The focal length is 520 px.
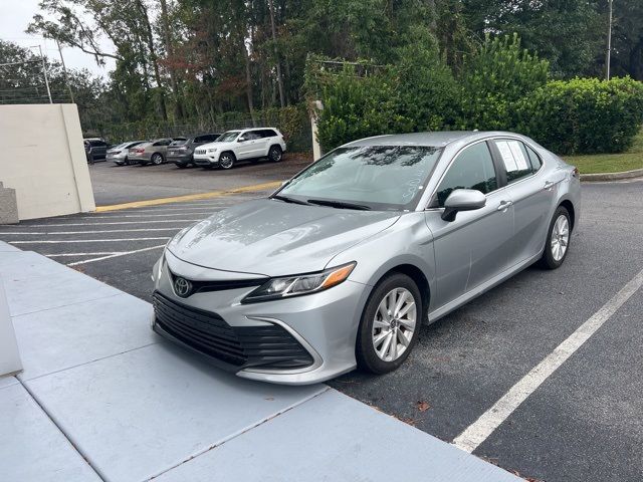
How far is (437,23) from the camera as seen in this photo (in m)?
21.5

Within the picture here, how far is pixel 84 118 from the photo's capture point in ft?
207

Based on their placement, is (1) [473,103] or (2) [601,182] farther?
(1) [473,103]

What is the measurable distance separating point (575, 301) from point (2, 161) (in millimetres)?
10911

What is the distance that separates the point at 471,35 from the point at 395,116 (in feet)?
37.8

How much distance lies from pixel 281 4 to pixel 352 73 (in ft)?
56.9

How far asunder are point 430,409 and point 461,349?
869 mm

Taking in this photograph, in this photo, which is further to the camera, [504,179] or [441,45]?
[441,45]

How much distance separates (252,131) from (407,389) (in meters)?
22.5

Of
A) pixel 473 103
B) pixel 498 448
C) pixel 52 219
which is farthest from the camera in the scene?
pixel 473 103

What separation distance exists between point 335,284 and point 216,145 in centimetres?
2145

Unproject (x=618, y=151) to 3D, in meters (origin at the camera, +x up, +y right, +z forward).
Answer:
(2.60, 8.59, 15.13)

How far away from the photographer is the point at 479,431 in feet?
9.50

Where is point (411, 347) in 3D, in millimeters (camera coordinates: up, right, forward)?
(-759, 638, 3713)

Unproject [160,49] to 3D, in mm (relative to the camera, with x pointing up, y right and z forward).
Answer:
(15844, -13349, 43312)

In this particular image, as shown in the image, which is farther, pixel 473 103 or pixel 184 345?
pixel 473 103

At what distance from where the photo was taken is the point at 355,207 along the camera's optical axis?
4016 mm

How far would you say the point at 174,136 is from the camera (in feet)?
128

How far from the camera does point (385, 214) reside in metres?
3.78

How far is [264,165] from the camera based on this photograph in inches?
953

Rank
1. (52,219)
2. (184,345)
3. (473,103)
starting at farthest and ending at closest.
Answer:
(473,103), (52,219), (184,345)

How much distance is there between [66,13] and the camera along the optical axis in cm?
4444

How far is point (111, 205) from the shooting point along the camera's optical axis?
530 inches
